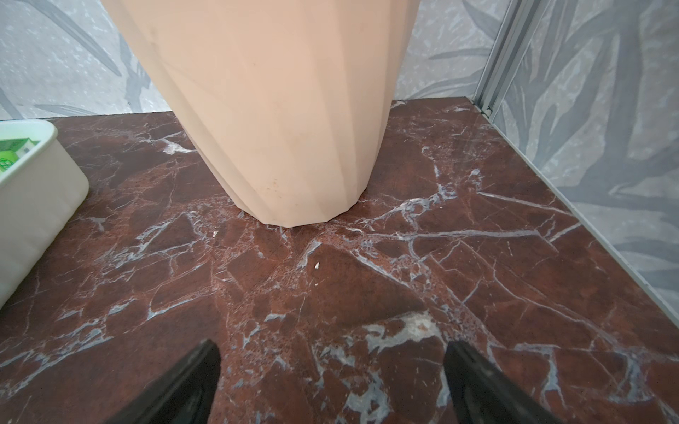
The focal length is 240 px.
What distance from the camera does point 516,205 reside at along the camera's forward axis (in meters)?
0.237

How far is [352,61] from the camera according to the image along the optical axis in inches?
4.72

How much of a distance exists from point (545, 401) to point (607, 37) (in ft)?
1.134

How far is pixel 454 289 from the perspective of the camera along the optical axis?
18.5 centimetres

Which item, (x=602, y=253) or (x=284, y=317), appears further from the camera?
(x=602, y=253)

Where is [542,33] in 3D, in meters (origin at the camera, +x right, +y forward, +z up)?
(0.288, 0.324, 0.228)

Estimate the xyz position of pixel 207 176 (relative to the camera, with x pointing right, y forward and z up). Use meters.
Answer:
(-0.145, 0.278, 0.040)

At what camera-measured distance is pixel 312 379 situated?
0.150m

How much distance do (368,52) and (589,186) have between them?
330 mm

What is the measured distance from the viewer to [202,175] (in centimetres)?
27.9

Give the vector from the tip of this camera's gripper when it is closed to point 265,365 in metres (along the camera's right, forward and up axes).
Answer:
(-0.043, 0.060, -0.042)

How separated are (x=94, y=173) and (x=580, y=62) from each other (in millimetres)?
594

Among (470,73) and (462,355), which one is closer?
(462,355)

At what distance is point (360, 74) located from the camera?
0.128 m

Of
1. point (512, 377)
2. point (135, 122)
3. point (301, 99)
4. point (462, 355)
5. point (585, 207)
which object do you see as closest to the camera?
point (462, 355)

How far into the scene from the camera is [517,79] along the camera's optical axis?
1.205 ft

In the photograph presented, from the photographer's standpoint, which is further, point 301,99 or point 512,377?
point 512,377

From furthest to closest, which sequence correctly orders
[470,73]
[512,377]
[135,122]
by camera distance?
[470,73]
[135,122]
[512,377]

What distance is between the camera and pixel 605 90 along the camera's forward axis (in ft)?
0.852

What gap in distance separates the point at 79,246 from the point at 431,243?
32.2cm

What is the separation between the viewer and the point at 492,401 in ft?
0.226

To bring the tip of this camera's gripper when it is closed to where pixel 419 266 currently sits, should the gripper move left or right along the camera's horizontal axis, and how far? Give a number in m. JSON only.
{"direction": "right", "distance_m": 0.073}

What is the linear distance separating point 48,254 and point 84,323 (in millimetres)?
95

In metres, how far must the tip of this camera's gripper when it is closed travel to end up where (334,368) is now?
0.072

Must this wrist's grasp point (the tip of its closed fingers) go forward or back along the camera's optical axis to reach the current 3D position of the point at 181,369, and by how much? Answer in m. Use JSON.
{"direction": "back", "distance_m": 0.019}

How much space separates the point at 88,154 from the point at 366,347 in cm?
40.5

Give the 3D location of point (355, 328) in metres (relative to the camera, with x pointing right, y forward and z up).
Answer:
(0.017, 0.168, -0.076)
